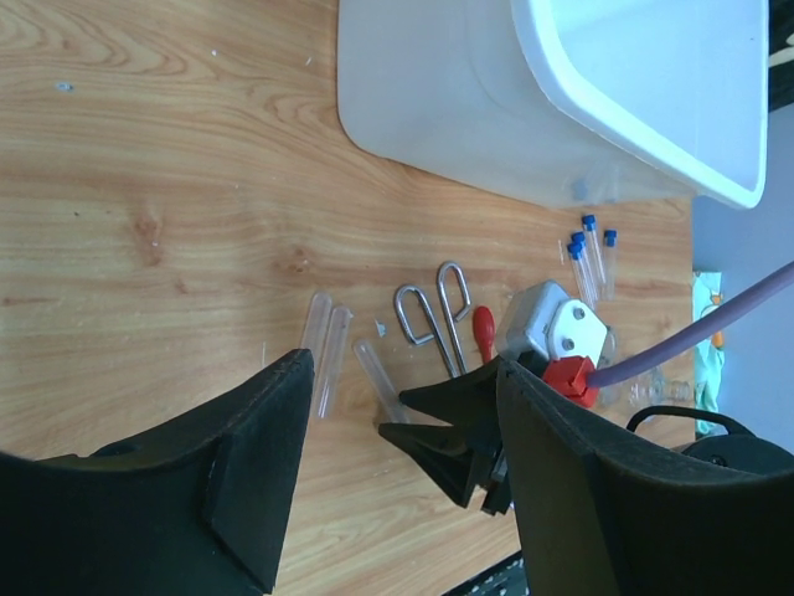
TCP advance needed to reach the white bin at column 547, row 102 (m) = 0.14
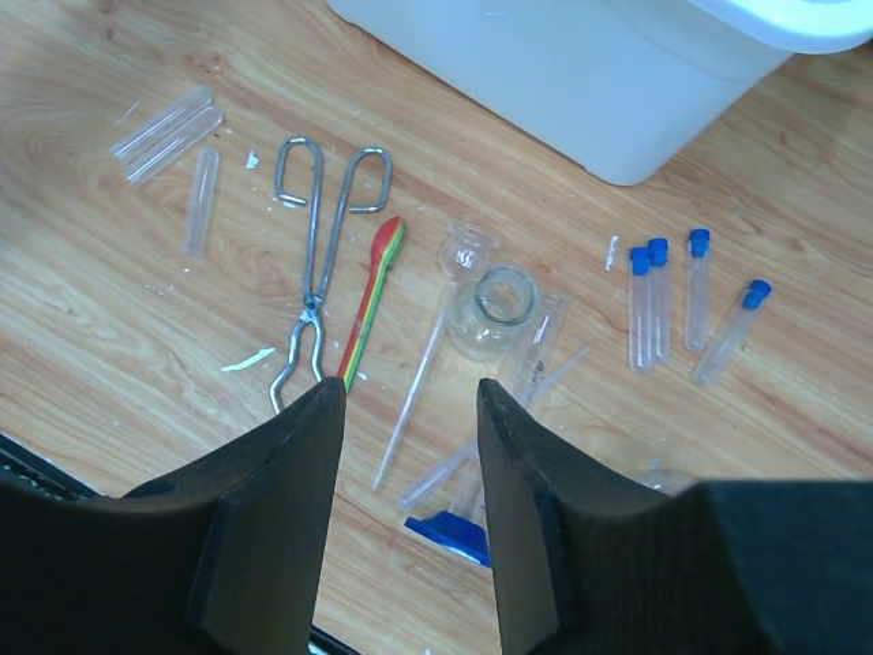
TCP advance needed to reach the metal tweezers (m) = 0.15
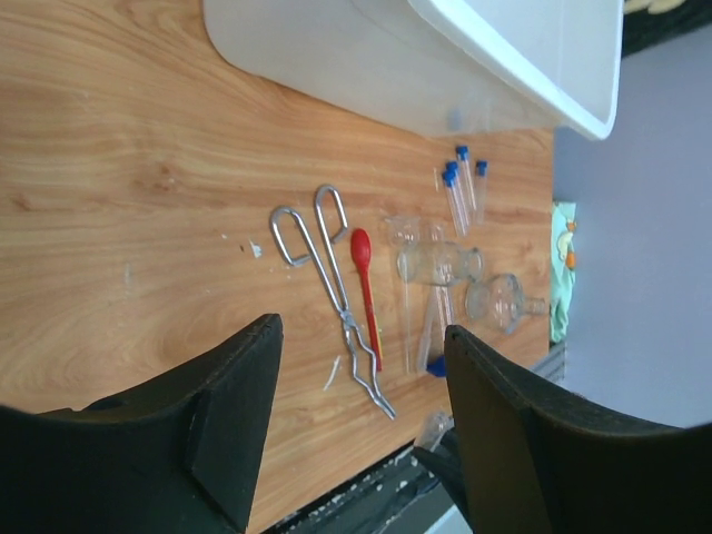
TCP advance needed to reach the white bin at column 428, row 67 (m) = 0.19
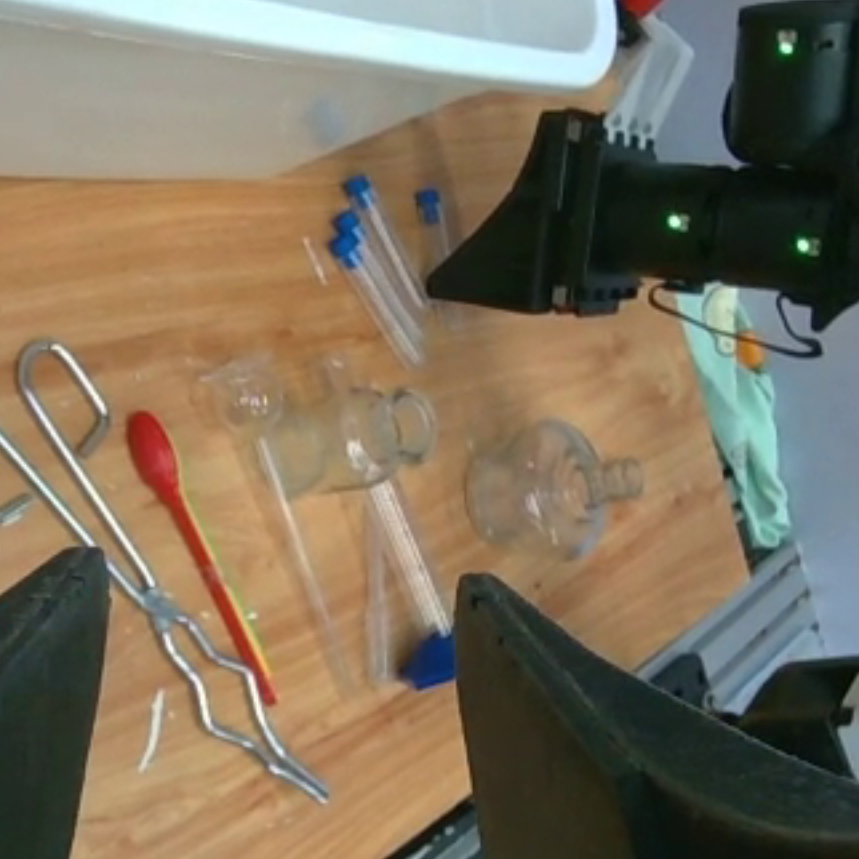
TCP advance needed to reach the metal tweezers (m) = 0.15
